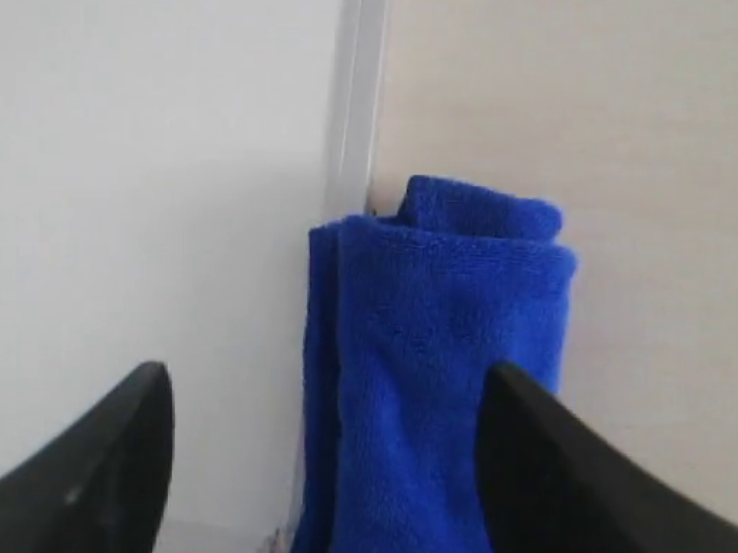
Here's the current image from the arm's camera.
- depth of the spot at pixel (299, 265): 25 centimeters.
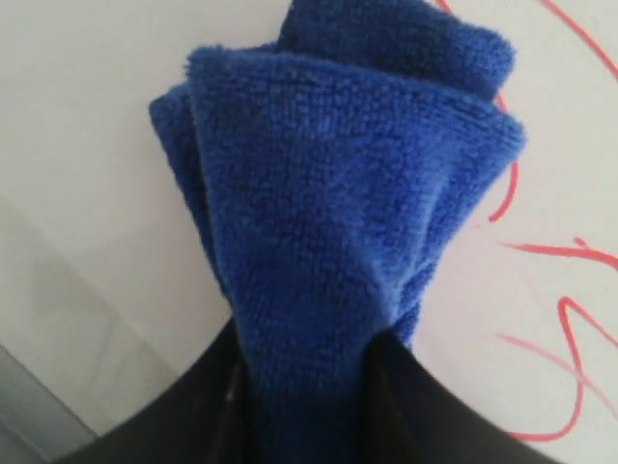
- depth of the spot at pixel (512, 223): 15 centimeters.
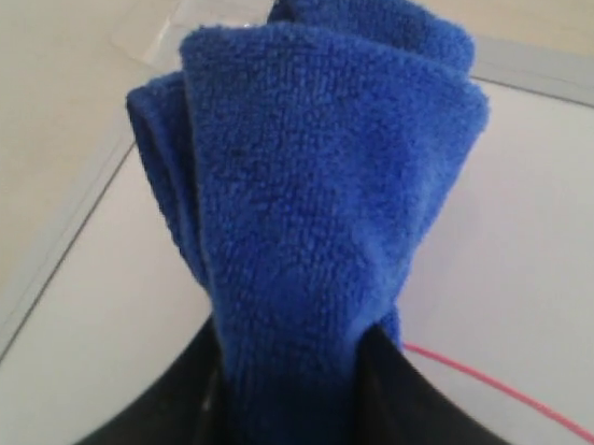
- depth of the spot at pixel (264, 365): 9 centimeters.
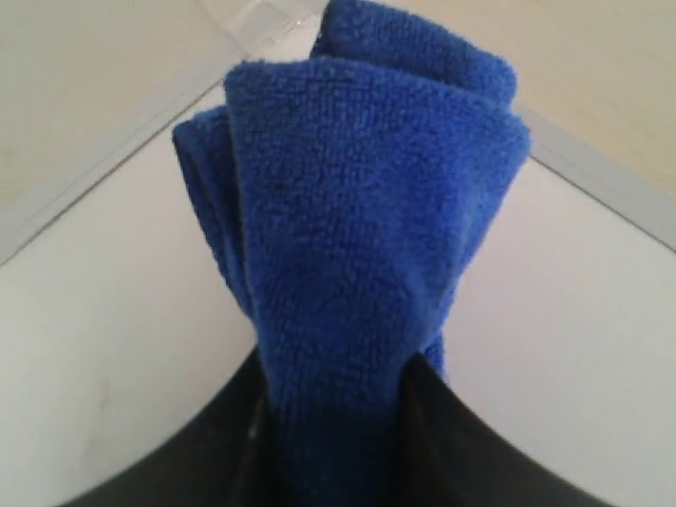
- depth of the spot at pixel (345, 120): 10 centimeters.
